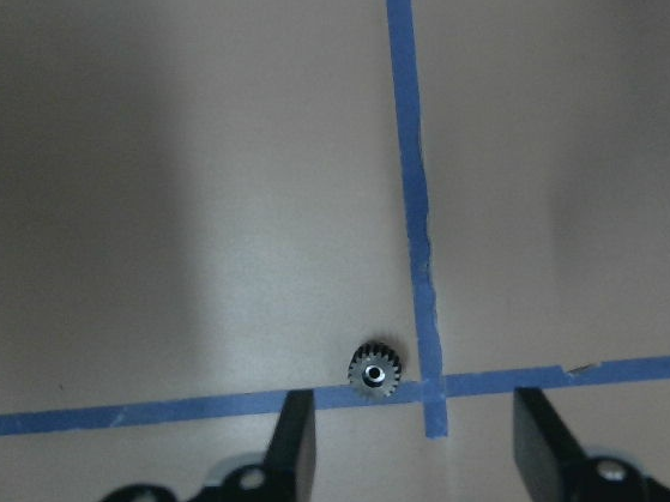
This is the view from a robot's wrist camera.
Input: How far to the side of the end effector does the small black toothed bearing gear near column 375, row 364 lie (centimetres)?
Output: left: 1.0 centimeters
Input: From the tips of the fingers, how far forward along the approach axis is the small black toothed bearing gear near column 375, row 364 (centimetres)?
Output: ~7.0 centimeters
